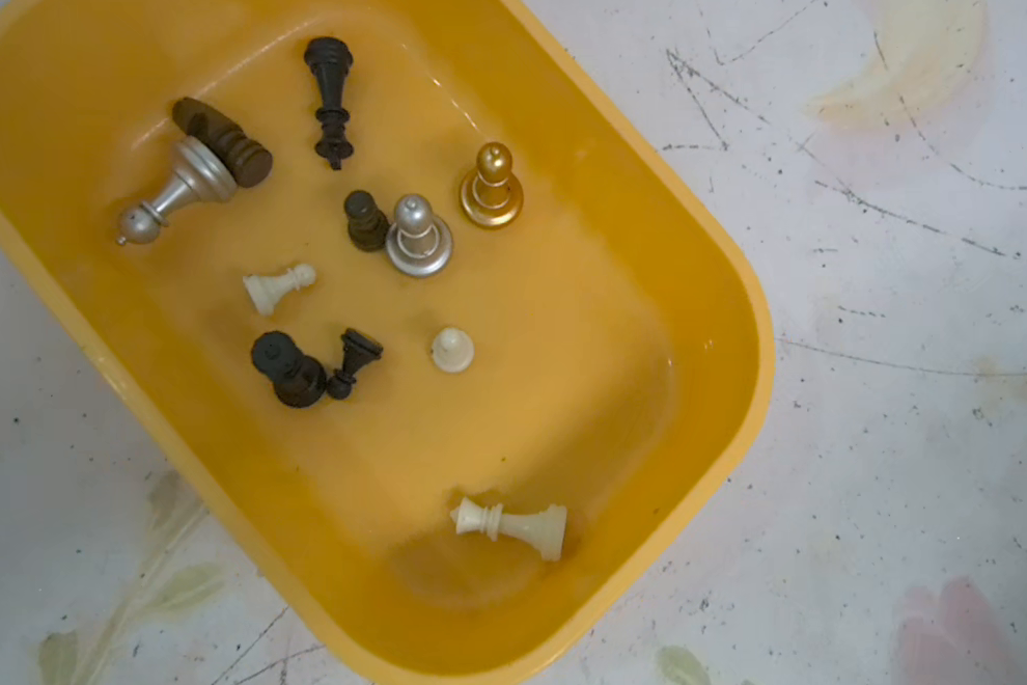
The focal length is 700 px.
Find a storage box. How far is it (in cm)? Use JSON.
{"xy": [44, 67], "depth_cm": 22.0}
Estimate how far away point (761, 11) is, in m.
0.326
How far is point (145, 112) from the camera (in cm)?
26.2
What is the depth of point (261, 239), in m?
0.267
